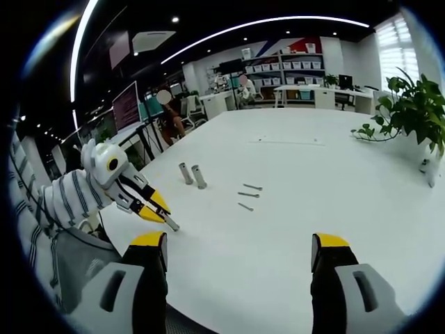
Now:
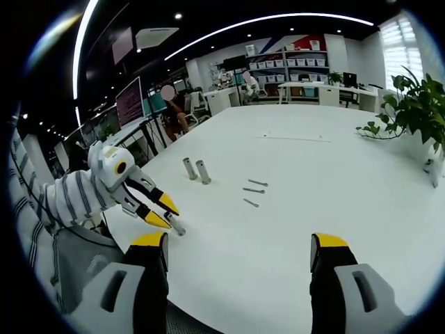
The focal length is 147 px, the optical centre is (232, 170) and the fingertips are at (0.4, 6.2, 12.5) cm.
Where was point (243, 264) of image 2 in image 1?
[240, 266]
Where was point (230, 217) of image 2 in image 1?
[226, 221]
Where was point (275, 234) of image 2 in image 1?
[271, 237]
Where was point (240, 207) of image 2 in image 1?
[236, 211]
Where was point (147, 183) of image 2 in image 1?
[139, 180]
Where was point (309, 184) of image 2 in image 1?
[304, 187]
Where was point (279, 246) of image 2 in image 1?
[275, 249]
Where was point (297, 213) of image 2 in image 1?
[292, 216]
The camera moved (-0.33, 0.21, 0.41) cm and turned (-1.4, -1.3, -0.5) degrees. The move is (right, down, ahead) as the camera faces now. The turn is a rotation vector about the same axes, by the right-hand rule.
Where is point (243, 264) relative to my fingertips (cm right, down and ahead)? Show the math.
Match in image 1: (240, 266)
Lens distortion: too large to triangulate
Estimated depth ~ 19.9 cm
Right of the camera ~ 1.8 cm
Down from the camera ~ 14.9 cm
Offset = (right, down, depth) - fingertips = (1.8, 14.9, 19.9) - (0.4, 6.2, 12.5) = (1.4, 8.7, 7.4) cm
If I closed now, would that point be between the fingertips? no
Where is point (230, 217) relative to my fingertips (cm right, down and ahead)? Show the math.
Match in image 1: (226, 221)
Lens distortion: small
Corrected for the turn = (226, 221) rotated by (1.4, 1.3, 0.5) degrees = (229, 217)
Disparity in x = 229 - 230 = -1 px, too small to triangulate
Estimated depth ~ 28.4 cm
Right of the camera ~ -0.4 cm
Down from the camera ~ 9.5 cm
Offset = (right, down, depth) - fingertips = (-0.4, 9.5, 28.4) - (0.4, 6.2, 12.5) = (-0.8, 3.3, 15.9) cm
If I closed now, would that point be between the fingertips? no
